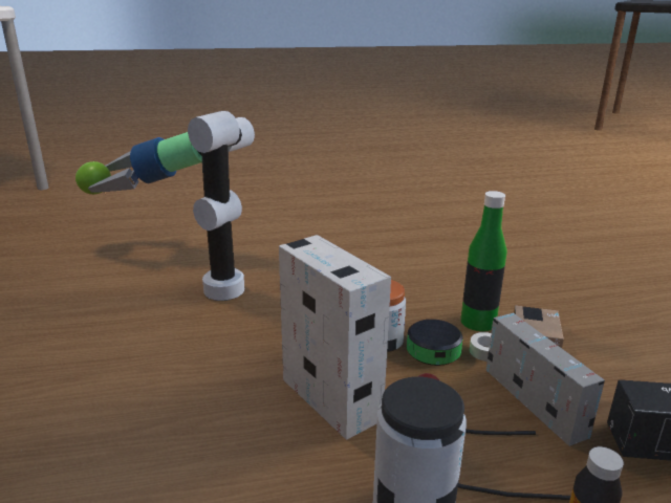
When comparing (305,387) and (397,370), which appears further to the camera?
(397,370)

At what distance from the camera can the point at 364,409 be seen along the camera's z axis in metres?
0.740

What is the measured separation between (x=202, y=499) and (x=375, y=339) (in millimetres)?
267

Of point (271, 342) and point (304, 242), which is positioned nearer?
point (304, 242)

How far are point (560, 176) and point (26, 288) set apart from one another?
4.719 ft

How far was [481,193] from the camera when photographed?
1599 mm

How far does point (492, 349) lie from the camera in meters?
0.852

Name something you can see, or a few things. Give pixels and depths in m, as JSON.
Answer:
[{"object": "box", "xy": [334, 331], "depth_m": 0.696}, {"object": "jar", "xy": [418, 442], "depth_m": 0.550}, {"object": "can", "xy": [434, 342], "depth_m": 0.881}, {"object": "bottle", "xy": [485, 267], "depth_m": 0.923}]

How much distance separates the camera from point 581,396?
0.702 metres

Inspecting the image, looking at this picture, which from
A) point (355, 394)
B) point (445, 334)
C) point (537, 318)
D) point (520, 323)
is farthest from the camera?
point (537, 318)

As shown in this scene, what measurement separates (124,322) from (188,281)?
16.6 cm

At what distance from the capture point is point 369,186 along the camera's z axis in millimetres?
1646

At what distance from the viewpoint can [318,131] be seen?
87.50 inches

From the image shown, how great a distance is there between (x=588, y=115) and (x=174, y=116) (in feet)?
5.805

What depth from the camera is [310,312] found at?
0.733m

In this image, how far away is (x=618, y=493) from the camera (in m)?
0.556

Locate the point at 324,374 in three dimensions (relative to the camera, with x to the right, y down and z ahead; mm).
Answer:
(-14, 157, 744)

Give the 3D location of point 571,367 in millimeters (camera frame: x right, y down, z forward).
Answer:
(296, 145, 730)
